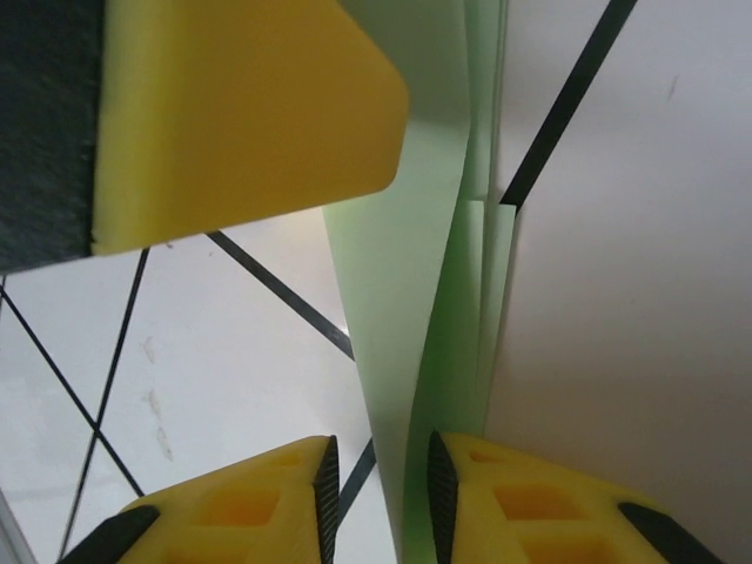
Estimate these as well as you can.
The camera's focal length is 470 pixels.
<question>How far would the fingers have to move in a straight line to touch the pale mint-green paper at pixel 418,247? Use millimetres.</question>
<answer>43 millimetres</answer>
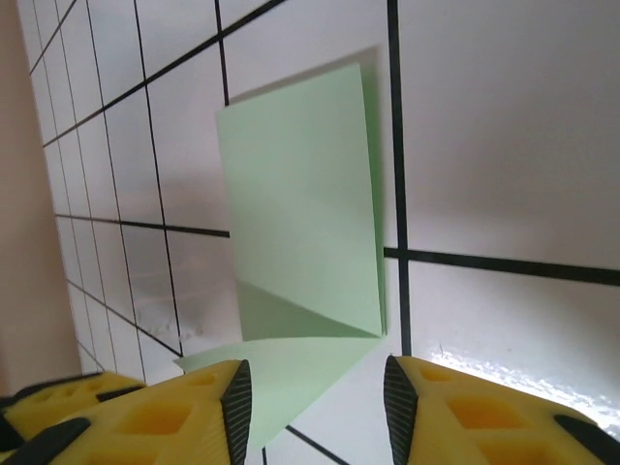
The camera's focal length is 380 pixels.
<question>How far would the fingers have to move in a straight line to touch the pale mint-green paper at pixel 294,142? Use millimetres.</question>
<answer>100 millimetres</answer>
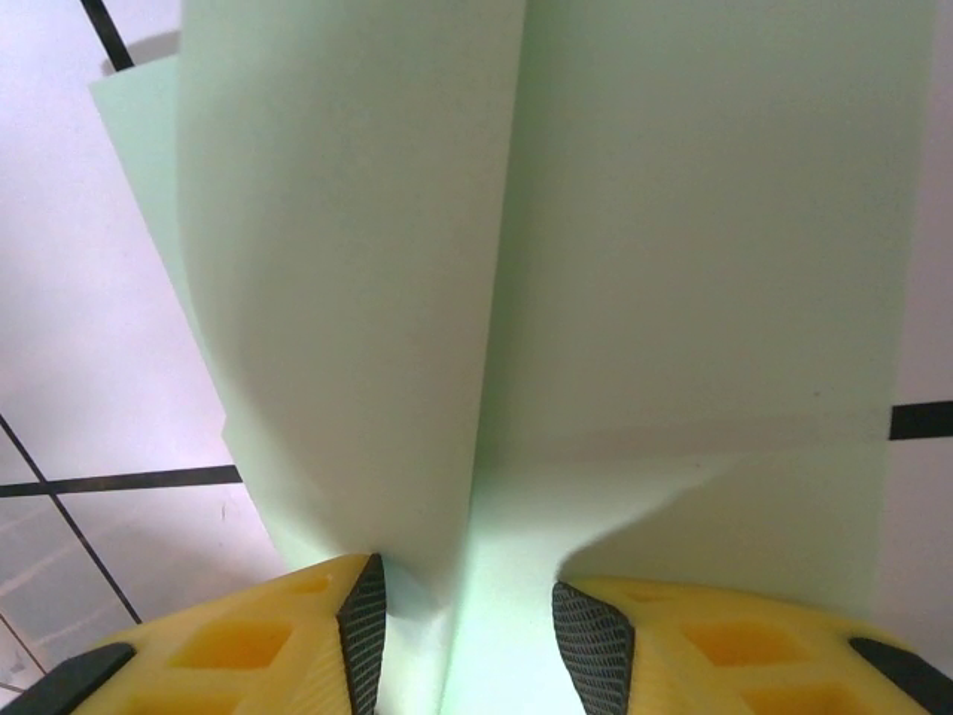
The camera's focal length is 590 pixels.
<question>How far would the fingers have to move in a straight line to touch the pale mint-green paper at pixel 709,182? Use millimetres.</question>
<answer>67 millimetres</answer>
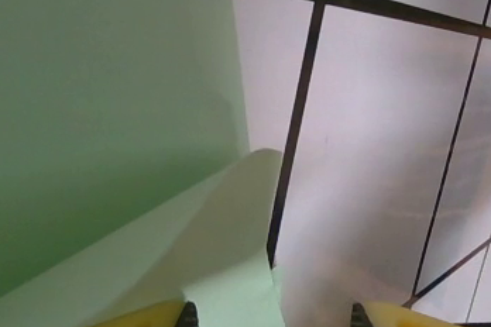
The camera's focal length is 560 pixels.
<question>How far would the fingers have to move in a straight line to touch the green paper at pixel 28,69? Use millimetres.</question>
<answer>58 millimetres</answer>
